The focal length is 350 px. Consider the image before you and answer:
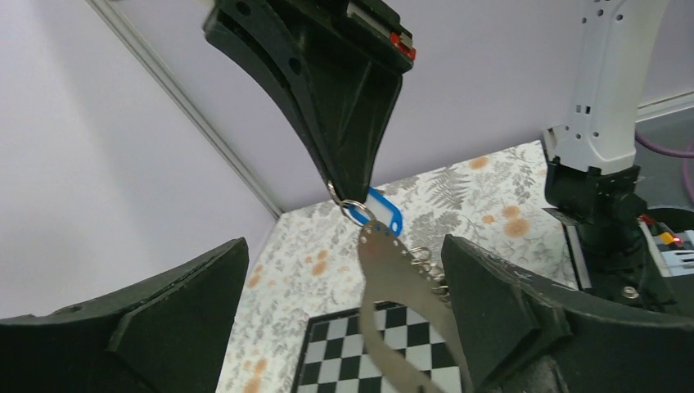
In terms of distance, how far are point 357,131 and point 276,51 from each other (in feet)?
0.190

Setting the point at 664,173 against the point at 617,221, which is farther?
the point at 664,173

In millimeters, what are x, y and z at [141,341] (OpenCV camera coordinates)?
(-44, 30, 73)

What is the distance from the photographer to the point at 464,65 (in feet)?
2.211

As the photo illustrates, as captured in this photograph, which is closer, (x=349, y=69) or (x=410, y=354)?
(x=349, y=69)

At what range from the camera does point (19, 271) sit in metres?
0.553

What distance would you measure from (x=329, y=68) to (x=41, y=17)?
0.797 metres

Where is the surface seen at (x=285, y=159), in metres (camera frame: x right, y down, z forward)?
(-0.169, -0.109, 0.939)

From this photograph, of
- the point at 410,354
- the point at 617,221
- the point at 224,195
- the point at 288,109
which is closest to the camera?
the point at 288,109

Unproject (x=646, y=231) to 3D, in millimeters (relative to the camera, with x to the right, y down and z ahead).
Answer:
(389, 40, 454)

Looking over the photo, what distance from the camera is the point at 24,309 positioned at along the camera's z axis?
53.7 centimetres

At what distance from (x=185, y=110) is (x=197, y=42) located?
0.182 meters

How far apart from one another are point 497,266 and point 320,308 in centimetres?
60.5

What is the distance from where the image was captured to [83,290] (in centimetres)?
61.8

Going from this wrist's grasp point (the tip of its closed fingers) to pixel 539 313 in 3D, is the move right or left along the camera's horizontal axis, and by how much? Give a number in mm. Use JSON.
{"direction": "right", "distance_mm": 43}

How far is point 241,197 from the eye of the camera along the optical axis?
981 millimetres

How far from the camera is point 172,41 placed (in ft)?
2.580

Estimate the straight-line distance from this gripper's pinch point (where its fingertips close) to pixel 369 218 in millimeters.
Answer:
54

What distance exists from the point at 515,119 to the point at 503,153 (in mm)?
71

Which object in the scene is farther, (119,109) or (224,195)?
(224,195)

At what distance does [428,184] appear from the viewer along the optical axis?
785 millimetres

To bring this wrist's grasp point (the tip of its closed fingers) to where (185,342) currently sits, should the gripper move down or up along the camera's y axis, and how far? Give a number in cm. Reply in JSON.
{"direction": "down", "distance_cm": 1.9}

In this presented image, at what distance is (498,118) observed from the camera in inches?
28.52

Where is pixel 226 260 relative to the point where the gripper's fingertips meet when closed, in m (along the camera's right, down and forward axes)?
(-0.040, 0.002, -0.027)

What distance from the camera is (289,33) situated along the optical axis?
163 millimetres

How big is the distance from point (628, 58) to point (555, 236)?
27.8cm

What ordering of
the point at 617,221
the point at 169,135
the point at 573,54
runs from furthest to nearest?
the point at 169,135, the point at 573,54, the point at 617,221
